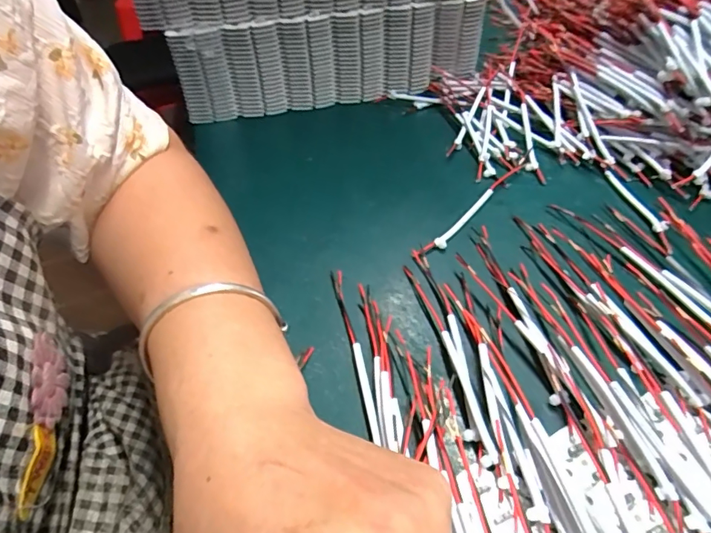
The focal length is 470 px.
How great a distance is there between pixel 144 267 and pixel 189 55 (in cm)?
27.6

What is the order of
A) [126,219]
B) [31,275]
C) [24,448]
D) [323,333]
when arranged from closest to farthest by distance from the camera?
[24,448] → [31,275] → [126,219] → [323,333]

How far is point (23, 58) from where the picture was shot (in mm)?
184

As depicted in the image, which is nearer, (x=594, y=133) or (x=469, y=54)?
(x=594, y=133)

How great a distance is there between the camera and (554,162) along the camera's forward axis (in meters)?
0.39

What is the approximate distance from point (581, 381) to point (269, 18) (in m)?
0.39

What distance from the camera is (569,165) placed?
0.38 meters

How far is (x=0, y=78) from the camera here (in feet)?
0.59

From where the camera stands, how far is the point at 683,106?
33.4 centimetres

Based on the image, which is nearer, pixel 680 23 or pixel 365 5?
pixel 680 23

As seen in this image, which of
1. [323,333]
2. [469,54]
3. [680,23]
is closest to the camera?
[323,333]

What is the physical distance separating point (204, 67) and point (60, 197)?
246 mm

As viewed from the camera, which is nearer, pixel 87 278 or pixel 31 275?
pixel 31 275

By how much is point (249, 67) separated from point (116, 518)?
374 mm

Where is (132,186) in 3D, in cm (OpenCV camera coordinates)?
(-12.2, -4.4, 25.6)

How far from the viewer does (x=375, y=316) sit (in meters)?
0.28

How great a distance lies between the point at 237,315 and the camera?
203 mm

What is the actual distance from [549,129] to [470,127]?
0.221 feet

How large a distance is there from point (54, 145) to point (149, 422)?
0.17 m

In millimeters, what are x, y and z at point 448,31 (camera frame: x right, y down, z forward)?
(92, -234, 465)

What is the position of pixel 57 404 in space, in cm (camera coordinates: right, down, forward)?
(-13.2, 6.1, 20.7)

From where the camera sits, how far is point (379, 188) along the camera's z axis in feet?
1.24

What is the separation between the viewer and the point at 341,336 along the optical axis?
0.28m
